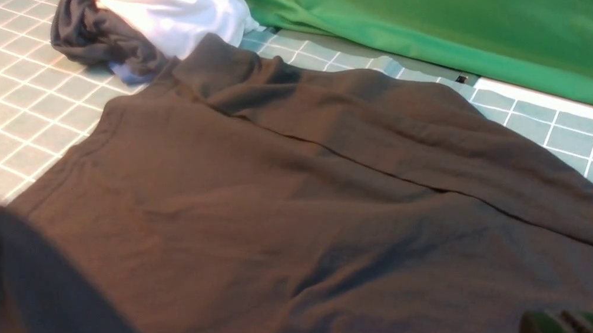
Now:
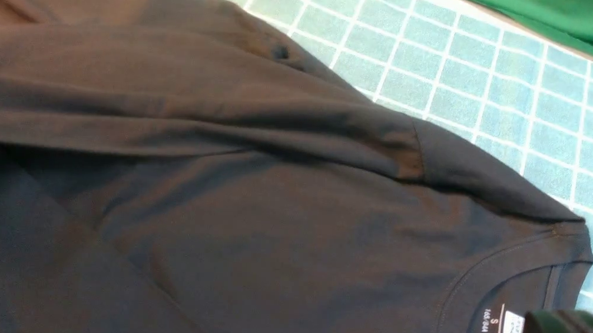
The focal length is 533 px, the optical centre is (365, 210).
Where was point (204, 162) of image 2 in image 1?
[375, 252]
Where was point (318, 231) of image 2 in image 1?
[476, 315]
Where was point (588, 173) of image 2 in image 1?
out of view
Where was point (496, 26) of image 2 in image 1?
out of view
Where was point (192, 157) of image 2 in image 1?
[366, 249]
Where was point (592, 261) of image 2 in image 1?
out of view
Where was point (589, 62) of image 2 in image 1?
out of view
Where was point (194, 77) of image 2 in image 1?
[368, 185]
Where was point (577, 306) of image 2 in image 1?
out of view
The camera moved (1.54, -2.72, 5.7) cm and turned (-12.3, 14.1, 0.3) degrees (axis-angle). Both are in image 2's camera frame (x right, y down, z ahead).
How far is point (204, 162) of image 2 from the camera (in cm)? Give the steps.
Match in image 1: (375, 252)
Lens distortion: small
Without the rotation = (375, 252) rotated by (12.3, -14.1, -0.3) degrees = (241, 136)
Parallax in x = 241 - 204 = 37 px
Pixels from centre = 241 - 365 = -124 px
Depth = (focal length × move right - pixels from centre × move ahead) / parallax = (533 × 1.54 - (-124) × 5.7) / 37 = (820.82 - (-706.8)) / 37 = 1527.62 / 37 = 41.3 cm
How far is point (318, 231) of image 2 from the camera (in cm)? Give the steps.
Match in image 1: (476, 315)
Lens distortion: small
Without the rotation = (476, 315) rotated by (12.3, -14.1, -0.3) degrees = (342, 198)
Parallax in y = 198 - 231 = -33 px
Pixels from centre = 198 - 210 = -12 px
Depth = (focal length × move down - pixels from centre × move ahead) / parallax = (533 × (-2.72) - (-12) × 5.7) / (-33) = (-1449.76 - (-68.4)) / (-33) = -1381.36 / (-33) = 41.9 cm
